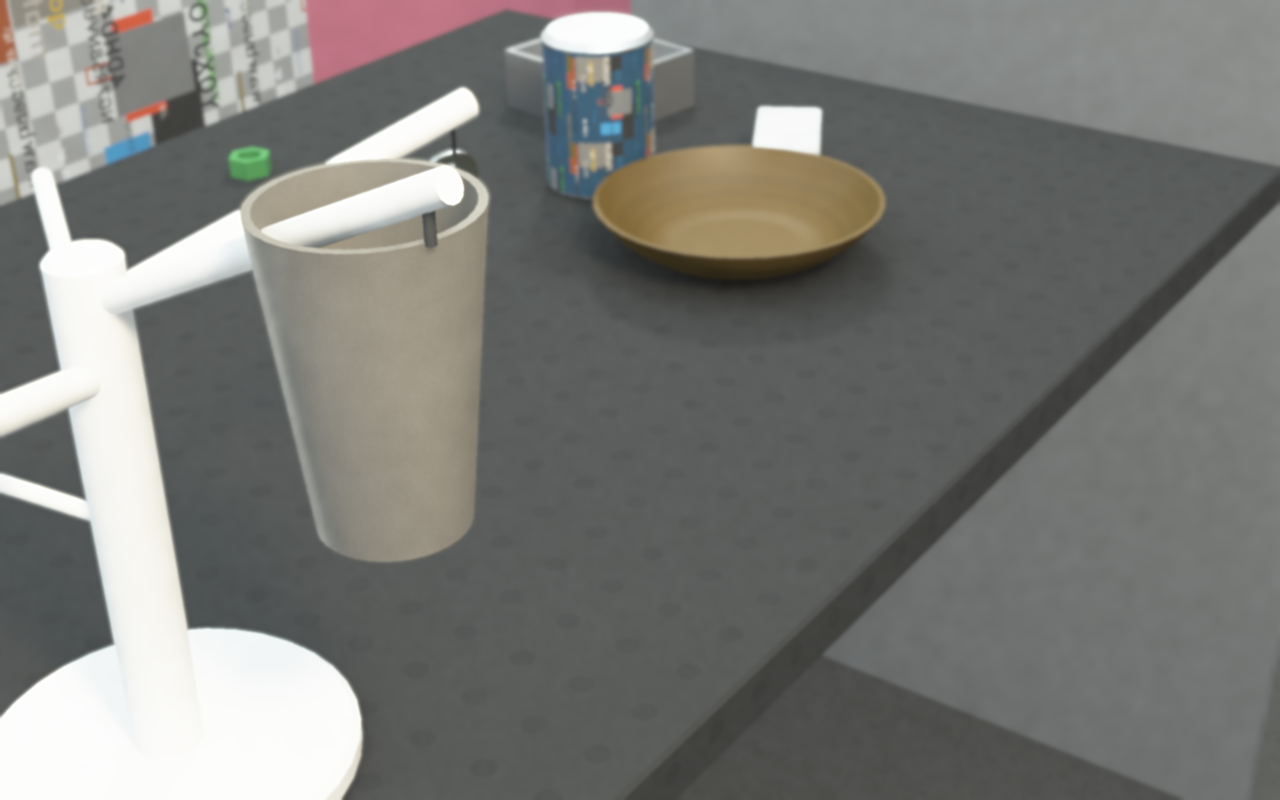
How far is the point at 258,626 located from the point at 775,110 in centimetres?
62.5

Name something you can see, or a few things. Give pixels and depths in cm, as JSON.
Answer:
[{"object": "can", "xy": [596, 99], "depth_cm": 116.6}, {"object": "bowl", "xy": [739, 209], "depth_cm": 117.6}]

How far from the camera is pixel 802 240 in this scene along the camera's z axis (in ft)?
3.721

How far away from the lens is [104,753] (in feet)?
2.270

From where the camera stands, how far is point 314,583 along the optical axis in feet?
2.675

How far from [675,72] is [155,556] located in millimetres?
784

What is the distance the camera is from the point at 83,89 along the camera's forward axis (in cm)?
157.7

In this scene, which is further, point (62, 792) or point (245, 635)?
point (245, 635)

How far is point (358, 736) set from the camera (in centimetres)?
70.3

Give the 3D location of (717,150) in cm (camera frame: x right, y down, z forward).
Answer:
(5.2, -16.7, 119.2)

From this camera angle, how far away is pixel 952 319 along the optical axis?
1.042 meters

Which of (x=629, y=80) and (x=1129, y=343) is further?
(x=629, y=80)

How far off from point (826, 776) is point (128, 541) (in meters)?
1.273

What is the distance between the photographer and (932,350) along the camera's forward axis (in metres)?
1.008

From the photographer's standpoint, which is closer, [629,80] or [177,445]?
[177,445]

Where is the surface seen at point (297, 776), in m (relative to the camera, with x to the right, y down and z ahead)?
(-0.130, 0.143, 0.679)

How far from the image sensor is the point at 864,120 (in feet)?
4.381

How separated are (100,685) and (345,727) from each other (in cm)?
10.8
